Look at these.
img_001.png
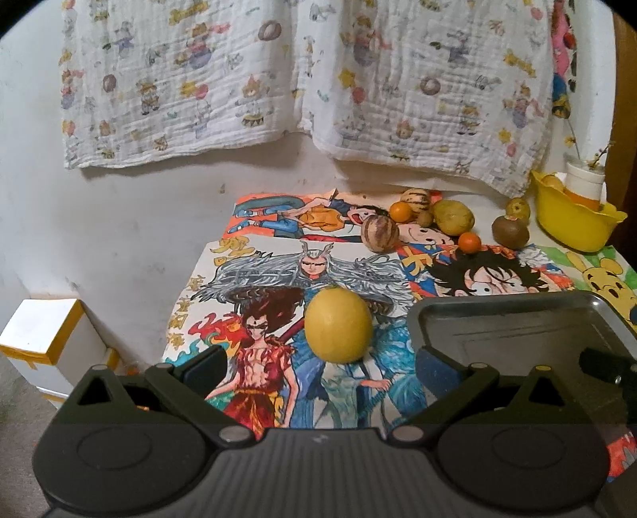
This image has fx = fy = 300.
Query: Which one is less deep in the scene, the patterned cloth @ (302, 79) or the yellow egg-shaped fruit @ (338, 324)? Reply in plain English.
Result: Comparing the patterned cloth @ (302, 79) with the yellow egg-shaped fruit @ (338, 324), the nearer to the camera is the yellow egg-shaped fruit.
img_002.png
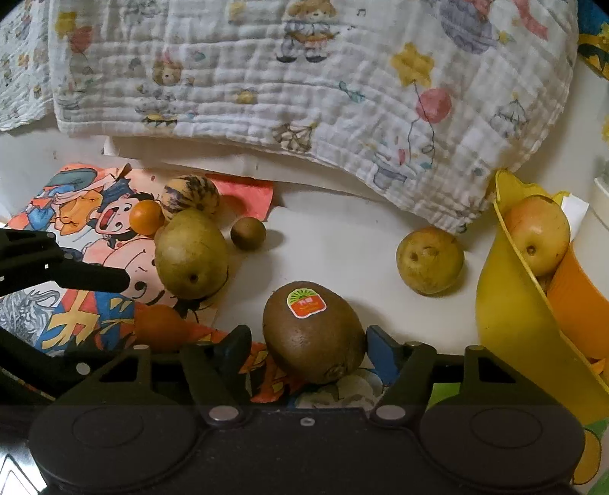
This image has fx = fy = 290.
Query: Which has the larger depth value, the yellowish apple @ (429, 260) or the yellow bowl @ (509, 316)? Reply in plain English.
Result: Of the yellowish apple @ (429, 260) and the yellow bowl @ (509, 316), the one sitting further away is the yellowish apple.
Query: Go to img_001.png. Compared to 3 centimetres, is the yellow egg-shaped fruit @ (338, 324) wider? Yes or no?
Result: Yes
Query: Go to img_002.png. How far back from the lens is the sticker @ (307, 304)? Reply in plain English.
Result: The sticker @ (307, 304) has a depth from the camera of 14.3 centimetres.
